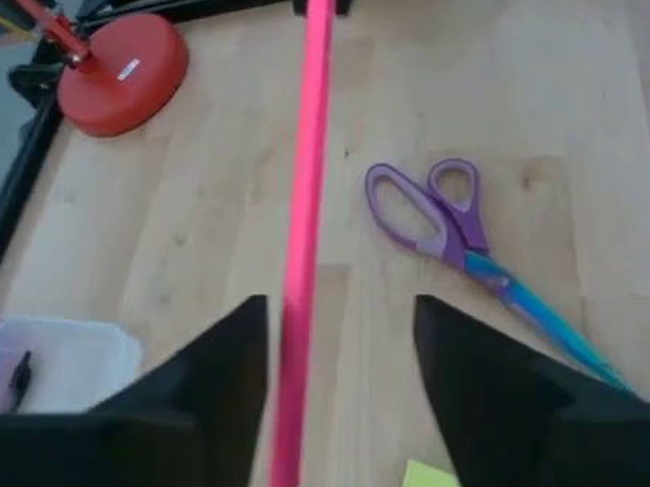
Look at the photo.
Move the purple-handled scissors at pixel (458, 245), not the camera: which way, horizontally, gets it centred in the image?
Left
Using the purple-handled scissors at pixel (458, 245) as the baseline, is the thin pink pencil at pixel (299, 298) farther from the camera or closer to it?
Closer
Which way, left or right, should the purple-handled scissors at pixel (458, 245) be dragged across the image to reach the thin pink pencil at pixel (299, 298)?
Left
